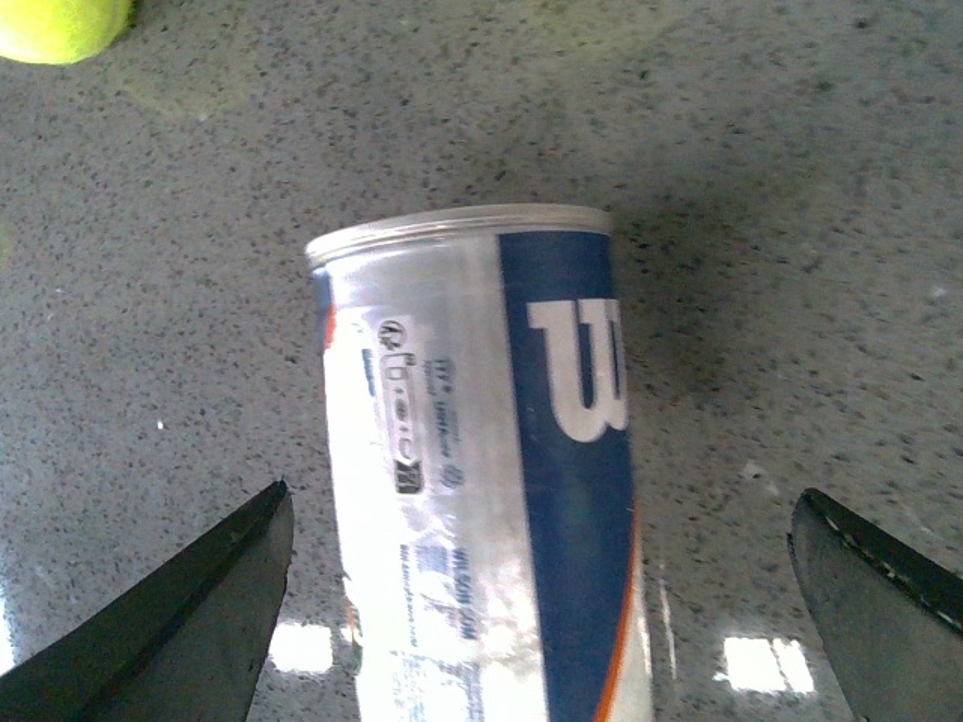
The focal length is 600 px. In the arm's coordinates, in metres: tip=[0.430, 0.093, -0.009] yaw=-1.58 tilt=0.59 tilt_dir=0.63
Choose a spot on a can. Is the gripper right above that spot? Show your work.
Can: at (476, 384)
Going straight down, the gripper lands at: (554, 481)
Error right in the picture: about -0.014 m
Error up in the picture: about 0.019 m
Picture right, in the arm's axes = (cos(yaw), sin(yaw)) = (cos(-1.58), sin(-1.58)) = (-0.009, -1.000)
Picture up, in the arm's axes = (-sin(yaw), cos(yaw)) = (1.000, -0.009)
Move = error right * picture right + error up * picture up = -0.014 * (-0.009, -1.000) + 0.019 * (1.000, -0.009) = (0.019, 0.014) m
Target = tip + move = (0.430, 0.093) + (0.019, 0.014) = (0.449, 0.107) m
Length of the move = sqrt(0.019^2 + 0.014^2) = 0.024 m
Lined up (within 0.02 m)? 0.024 >= 0.02, so no
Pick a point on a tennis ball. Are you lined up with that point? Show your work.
Tennis ball: at (41, 30)
Going straight down, the gripper lands at: (554, 481)
Error right in the picture: about -0.189 m
Error up in the picture: about 0.128 m
Picture right, in the arm's axes = (cos(yaw), sin(yaw)) = (cos(-1.58), sin(-1.58)) = (-0.009, -1.000)
Picture up, in the arm's axes = (-sin(yaw), cos(yaw)) = (1.000, -0.009)
Move = error right * picture right + error up * picture up = -0.189 * (-0.009, -1.000) + 0.128 * (1.000, -0.009) = (0.130, 0.188) m
Target = tip + move = (0.430, 0.093) + (0.130, 0.188) = (0.560, 0.281) m
Length of the move = sqrt(0.130^2 + 0.188^2) = 0.229 m
Lined up (within 0.02 m)? 0.229 >= 0.02, so no
